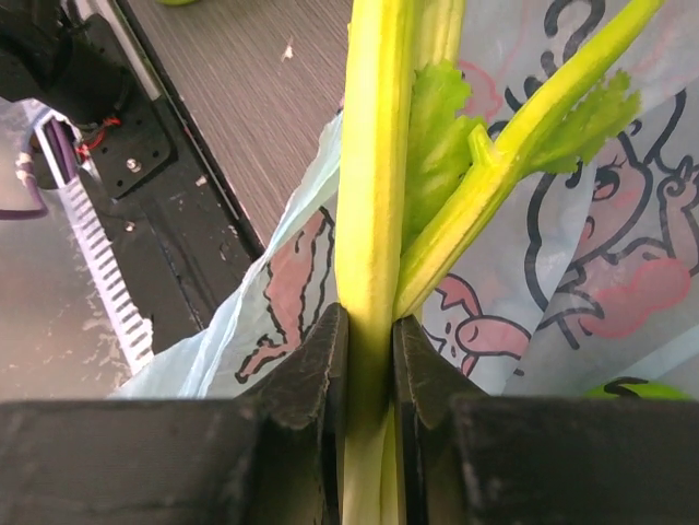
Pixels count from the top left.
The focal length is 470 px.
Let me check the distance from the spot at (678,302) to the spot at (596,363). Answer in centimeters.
Straight line: 5.7cm.
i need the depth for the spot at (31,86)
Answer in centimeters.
It's about 36.5cm away.
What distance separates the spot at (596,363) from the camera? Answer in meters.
0.260m or so.
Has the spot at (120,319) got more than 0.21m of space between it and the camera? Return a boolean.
True
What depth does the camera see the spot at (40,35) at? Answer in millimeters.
Maybe 343mm.
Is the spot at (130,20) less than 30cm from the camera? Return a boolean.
False
